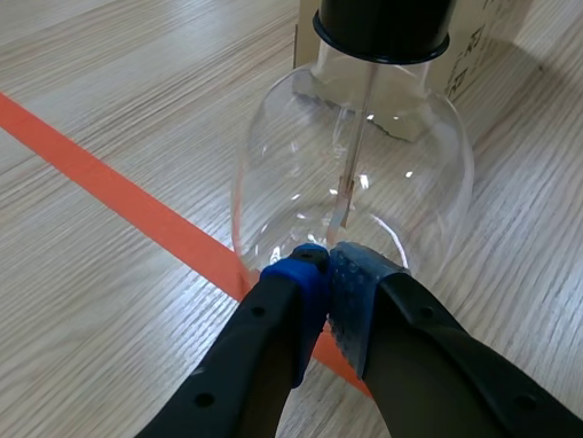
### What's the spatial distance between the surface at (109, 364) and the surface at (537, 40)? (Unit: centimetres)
Around 40.3 centimetres, point to point.

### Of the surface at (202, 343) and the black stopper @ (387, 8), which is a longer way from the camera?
I'd go with the surface at (202, 343).

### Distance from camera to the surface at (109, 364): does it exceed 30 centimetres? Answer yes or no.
No

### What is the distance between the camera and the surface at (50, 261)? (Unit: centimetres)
Its depth is about 21.1 centimetres.

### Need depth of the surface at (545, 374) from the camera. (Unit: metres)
Estimated at 0.186 metres.

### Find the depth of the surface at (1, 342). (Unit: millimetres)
183 millimetres, roughly.

